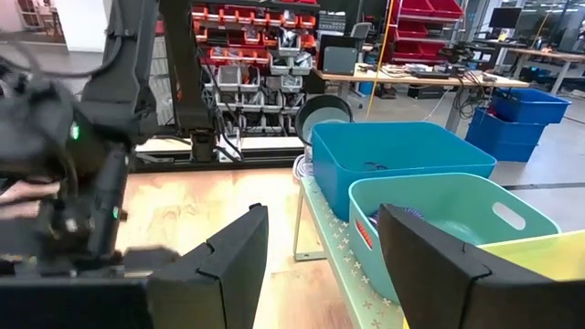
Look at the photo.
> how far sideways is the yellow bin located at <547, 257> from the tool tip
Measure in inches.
6.9 in to the right
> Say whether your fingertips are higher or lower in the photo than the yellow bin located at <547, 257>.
higher
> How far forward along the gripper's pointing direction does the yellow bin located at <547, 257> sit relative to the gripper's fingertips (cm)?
8.3 cm
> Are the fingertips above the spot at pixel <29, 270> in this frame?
yes
